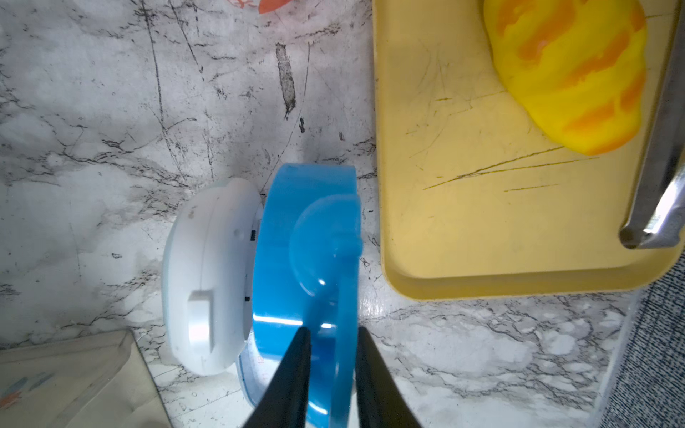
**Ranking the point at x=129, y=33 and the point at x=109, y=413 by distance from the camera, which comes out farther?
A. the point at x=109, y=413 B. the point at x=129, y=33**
A.

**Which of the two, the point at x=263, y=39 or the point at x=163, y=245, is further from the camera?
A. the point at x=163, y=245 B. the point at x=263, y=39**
A.

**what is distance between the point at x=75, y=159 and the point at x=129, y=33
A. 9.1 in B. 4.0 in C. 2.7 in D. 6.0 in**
B.

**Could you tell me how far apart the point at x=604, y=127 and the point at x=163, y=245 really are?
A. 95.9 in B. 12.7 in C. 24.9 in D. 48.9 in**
B.

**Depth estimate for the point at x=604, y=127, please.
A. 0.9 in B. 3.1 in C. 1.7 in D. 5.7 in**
D.

